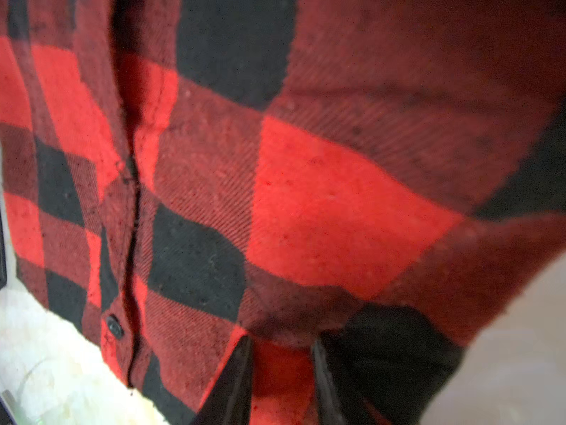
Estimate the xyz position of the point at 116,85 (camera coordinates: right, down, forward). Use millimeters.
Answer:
(-60, -43, 86)

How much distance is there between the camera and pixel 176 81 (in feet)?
0.255

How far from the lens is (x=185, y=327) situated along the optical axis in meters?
0.102

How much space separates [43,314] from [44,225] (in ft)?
0.589

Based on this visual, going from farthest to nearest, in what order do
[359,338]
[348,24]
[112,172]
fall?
[112,172] → [359,338] → [348,24]

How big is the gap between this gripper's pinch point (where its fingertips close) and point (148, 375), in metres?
0.077

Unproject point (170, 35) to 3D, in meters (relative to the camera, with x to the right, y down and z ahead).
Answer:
(-0.035, -0.051, 0.074)

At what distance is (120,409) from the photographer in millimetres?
185

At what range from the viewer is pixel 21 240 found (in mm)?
157

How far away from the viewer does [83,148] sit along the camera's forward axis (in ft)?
0.370

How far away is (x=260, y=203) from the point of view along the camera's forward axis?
0.248 feet

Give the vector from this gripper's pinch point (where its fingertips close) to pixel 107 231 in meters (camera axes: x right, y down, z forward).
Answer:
(-0.084, -0.042, 0.020)

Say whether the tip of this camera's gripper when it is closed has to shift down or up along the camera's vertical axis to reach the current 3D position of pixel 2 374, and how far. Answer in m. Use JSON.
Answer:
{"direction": "down", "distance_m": 0.168}

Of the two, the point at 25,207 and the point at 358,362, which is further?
the point at 25,207

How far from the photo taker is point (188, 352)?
0.103 metres

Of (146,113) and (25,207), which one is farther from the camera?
(25,207)

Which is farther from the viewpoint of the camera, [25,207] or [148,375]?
[25,207]

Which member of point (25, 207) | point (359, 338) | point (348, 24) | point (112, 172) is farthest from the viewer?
point (25, 207)

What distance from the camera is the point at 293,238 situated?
0.250 ft

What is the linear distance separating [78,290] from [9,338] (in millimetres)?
317

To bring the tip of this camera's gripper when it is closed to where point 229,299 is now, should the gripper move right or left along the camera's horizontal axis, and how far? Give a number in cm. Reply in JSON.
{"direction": "left", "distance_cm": 1.9}

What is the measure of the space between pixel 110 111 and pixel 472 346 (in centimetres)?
14.9

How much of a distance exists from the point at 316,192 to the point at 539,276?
66 millimetres

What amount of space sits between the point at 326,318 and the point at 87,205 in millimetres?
129

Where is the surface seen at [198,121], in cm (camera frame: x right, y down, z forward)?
(-2.7, -2.7, 7.6)

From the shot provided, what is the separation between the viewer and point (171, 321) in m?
0.104

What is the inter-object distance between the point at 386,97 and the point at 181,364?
123 mm
